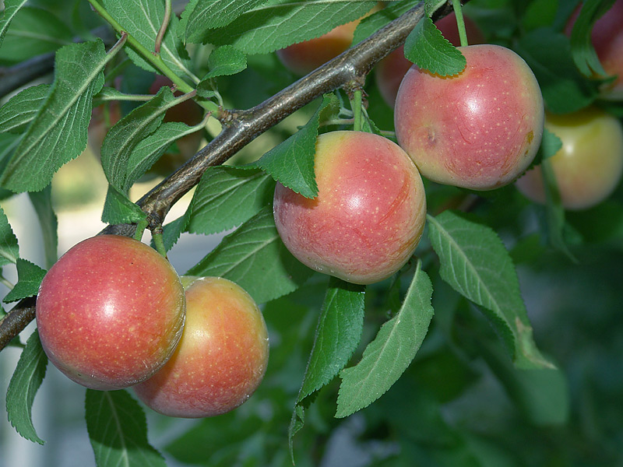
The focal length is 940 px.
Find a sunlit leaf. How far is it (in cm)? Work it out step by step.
Location: (486, 281)
Edges: (442, 212), (542, 366)
Apparent size = sqrt((542 - 442)^2 + (366 - 212)^2) = 184 px
Real size ≈ 5.1 cm
Depth = focal length * real size / apparent size = 940 * 5.1 / 184 = 26.1 cm
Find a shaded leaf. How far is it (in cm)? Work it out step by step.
Location: (330, 344)
Edges: (293, 462), (353, 285)
Apparent size = sqrt((353 - 293)^2 + (462 - 285)^2) = 187 px
Real size ≈ 4.5 cm
Depth = focal length * real size / apparent size = 940 * 4.5 / 187 = 22.6 cm
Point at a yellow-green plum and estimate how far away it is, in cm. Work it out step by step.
Location: (354, 208)
Edges: (317, 269), (395, 143)
Apparent size = sqrt((395 - 317)^2 + (269 - 143)^2) = 148 px
Real size ≈ 3.4 cm
Depth = focal length * real size / apparent size = 940 * 3.4 / 148 = 21.6 cm
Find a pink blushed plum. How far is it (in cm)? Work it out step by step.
Location: (110, 311)
Edges: (84, 384), (135, 241)
Apparent size = sqrt((135 - 84)^2 + (384 - 241)^2) = 152 px
Real size ≈ 3.3 cm
Depth = focal length * real size / apparent size = 940 * 3.3 / 152 = 20.4 cm
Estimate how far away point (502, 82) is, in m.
0.217
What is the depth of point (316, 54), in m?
0.305
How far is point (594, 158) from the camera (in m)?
0.336
